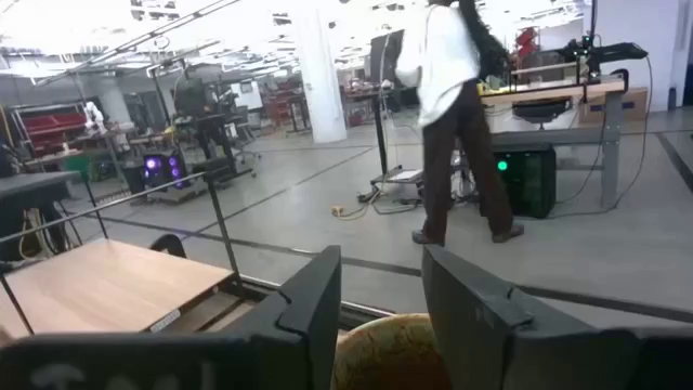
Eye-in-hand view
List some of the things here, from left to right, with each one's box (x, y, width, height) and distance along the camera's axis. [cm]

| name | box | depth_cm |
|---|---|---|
| red machine | [12, 103, 75, 54] | 469.9 |
| black computer tower | [143, 150, 48, 40] | 454.6 |
| black office chair | [149, 234, 38, 24] | 67.3 |
| black office chair | [235, 106, 26, 58] | 533.0 |
| brown patterned bowl | [331, 314, 121, 76] | 21.3 |
| black computer tower | [494, 144, 63, 75] | 247.6 |
| black office chair | [512, 98, 61, 32] | 251.3 |
| cardboard box | [579, 88, 70, 35] | 441.2 |

